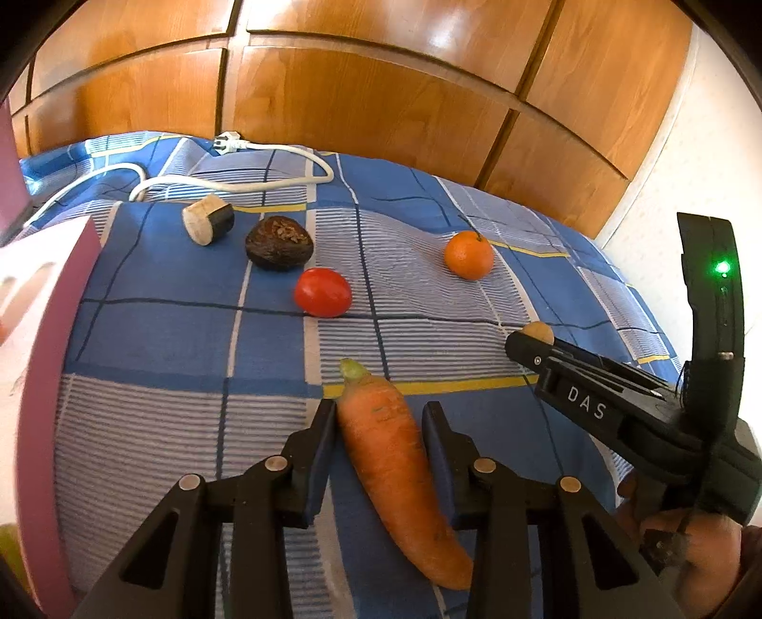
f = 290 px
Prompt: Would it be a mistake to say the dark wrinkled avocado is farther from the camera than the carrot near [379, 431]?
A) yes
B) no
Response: B)

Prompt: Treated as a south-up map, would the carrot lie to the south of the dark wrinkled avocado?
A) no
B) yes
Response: A)

